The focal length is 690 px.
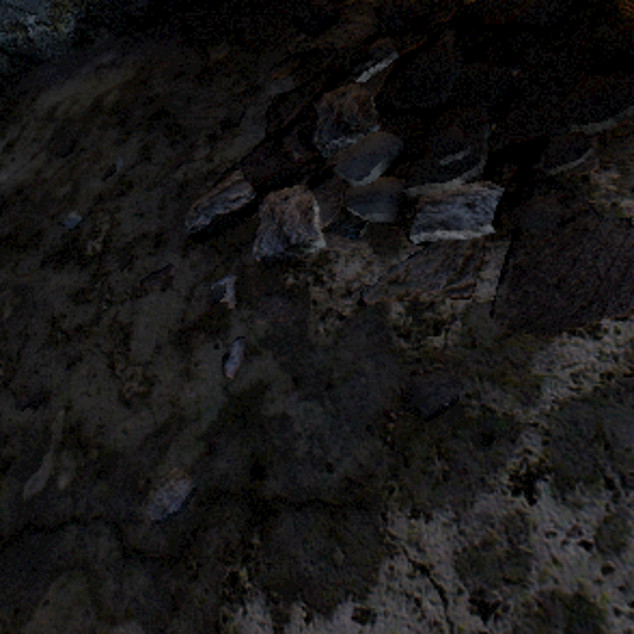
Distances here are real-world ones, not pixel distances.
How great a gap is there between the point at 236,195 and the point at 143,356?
830 millimetres

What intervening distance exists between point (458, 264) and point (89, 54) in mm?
4092

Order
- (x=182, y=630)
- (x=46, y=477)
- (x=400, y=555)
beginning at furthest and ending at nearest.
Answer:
(x=46, y=477), (x=182, y=630), (x=400, y=555)

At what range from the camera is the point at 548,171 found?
8.03 ft

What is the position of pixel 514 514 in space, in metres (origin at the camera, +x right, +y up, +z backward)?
(0.48, -0.50, -1.91)

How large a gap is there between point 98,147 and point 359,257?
7.73 ft

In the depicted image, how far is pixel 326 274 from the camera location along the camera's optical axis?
2.67m

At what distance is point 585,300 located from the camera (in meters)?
2.15

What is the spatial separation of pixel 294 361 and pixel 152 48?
125 inches

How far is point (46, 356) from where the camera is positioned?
3197mm

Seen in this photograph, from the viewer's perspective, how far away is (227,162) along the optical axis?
3413 millimetres

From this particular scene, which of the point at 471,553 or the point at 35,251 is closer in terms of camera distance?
the point at 471,553

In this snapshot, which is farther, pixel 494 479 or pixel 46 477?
pixel 46 477

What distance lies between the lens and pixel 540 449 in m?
1.98

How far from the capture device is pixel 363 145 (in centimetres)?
277

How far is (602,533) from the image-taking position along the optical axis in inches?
71.2

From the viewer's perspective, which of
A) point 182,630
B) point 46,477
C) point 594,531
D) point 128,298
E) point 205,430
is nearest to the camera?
point 594,531

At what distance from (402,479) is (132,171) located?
253 cm

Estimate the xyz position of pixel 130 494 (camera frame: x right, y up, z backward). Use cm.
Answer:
(-70, -65, -249)

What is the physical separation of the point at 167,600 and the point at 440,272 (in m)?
1.39

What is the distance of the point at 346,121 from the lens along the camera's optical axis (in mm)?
2987

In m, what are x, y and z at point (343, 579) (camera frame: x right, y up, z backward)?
(0.05, -0.72, -2.00)

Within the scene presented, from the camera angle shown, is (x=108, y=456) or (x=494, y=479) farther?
(x=108, y=456)
